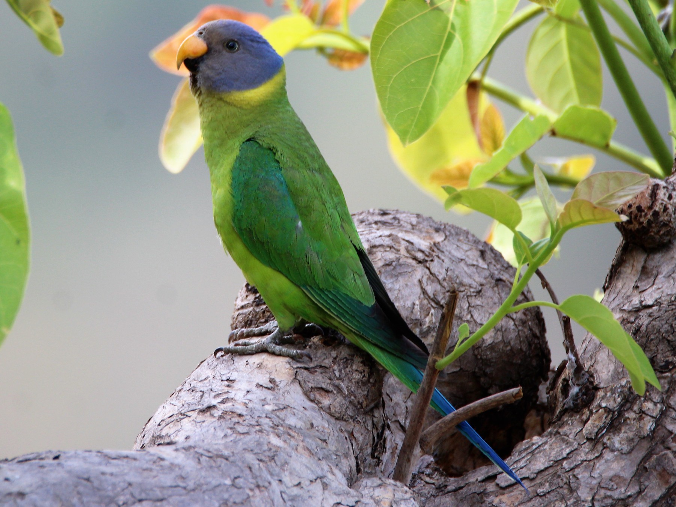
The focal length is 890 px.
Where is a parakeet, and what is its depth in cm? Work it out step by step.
Position in the image: (291, 213)
Endpoints: (193, 33), (521, 483)
Size in pixels = √((521 − 193)² + (483 − 33)²) = 557 px
Physical size ≈ 30.4 cm
Distance from the camera = focal length × physical size ÷ size in pixels = 890 × 30.4 ÷ 557 = 48.6 cm
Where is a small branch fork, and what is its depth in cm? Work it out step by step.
Position in the image: (427, 397)
Endpoints: (407, 484), (457, 293)
Size in pixels = √((457 − 407)² + (484 − 293)²) = 197 px
Physical size ≈ 8.5 cm
Distance from the camera = focal length × physical size ÷ size in pixels = 890 × 8.5 ÷ 197 = 38.4 cm
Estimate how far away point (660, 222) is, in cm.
42.4
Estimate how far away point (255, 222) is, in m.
0.483
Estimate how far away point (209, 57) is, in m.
0.535
